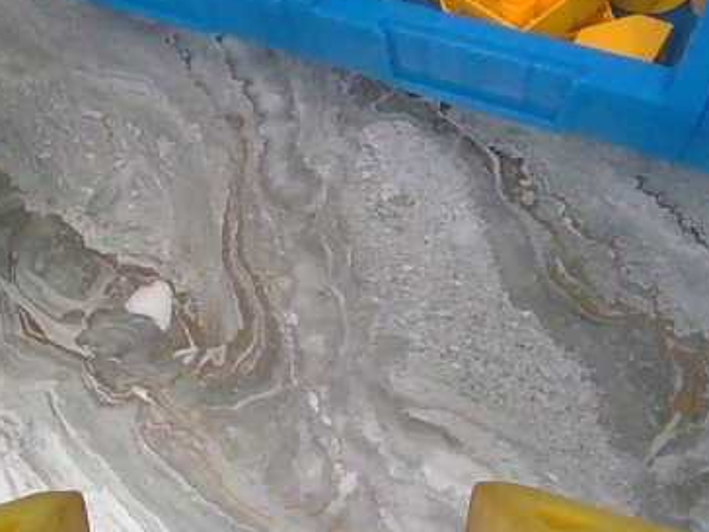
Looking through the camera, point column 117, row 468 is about 10.9 inches away.
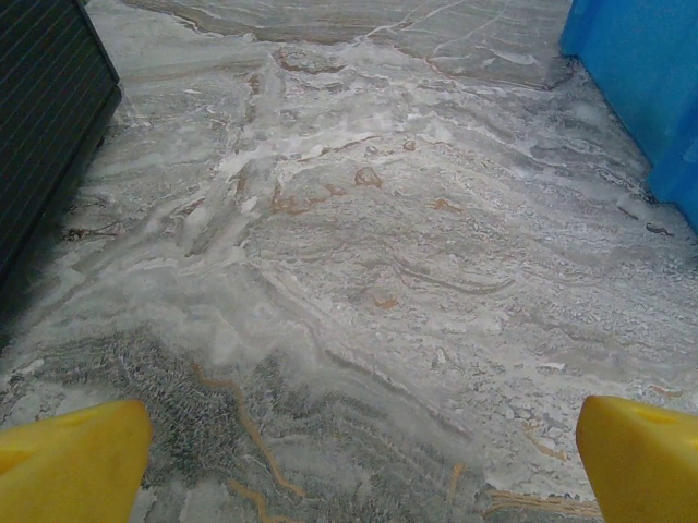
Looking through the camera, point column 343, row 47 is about 11.9 inches away.
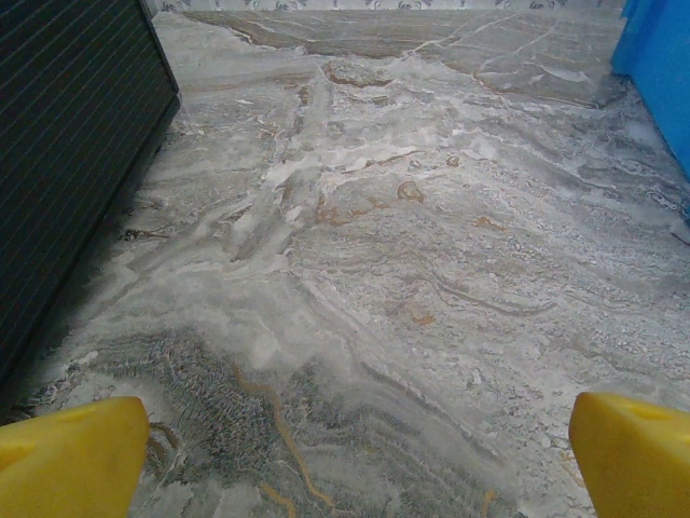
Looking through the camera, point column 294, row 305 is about 7.2 inches away.
